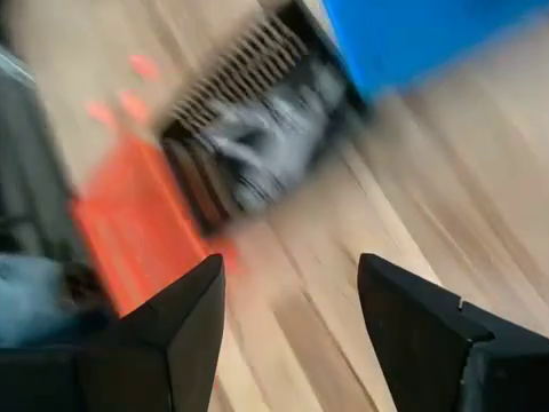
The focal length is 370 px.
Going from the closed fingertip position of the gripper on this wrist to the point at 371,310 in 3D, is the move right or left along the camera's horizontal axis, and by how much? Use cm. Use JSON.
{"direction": "right", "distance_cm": 1.8}

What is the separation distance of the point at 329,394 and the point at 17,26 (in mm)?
626

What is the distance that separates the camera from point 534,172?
226 millimetres

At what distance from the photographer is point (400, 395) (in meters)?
0.082

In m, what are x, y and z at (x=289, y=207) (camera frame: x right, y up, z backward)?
(0.013, -0.001, -0.309)

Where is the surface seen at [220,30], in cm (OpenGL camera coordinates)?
(-5.0, 16.3, -34.0)

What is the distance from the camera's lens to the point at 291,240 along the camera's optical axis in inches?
12.19

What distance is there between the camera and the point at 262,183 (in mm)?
312

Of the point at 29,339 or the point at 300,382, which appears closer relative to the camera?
the point at 300,382

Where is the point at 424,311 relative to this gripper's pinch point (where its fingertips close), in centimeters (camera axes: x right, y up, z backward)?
(2.2, -0.2, 3.8)

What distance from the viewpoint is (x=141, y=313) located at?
0.068 metres

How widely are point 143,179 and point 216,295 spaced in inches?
11.43

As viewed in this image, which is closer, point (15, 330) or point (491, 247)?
point (491, 247)

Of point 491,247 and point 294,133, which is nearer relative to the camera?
point 491,247

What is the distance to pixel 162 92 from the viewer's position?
378mm

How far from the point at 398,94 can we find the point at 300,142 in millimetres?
77

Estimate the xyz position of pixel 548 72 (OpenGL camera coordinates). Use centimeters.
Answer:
(16.1, 7.9, -22.1)

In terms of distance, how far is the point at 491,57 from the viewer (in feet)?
0.770

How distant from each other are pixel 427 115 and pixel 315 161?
0.087 meters

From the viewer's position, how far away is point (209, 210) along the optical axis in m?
0.306

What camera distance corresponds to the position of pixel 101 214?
0.368 m

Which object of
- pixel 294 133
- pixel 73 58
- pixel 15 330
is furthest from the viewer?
pixel 73 58

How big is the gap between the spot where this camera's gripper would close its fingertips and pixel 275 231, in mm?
207

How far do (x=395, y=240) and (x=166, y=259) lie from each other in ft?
0.702

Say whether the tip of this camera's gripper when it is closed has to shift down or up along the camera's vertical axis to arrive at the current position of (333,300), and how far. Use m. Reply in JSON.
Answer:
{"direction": "down", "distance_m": 0.056}

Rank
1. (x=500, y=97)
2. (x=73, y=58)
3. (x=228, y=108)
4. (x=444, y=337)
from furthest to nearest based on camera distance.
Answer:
(x=73, y=58)
(x=228, y=108)
(x=500, y=97)
(x=444, y=337)

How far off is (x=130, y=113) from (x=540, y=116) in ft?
1.206
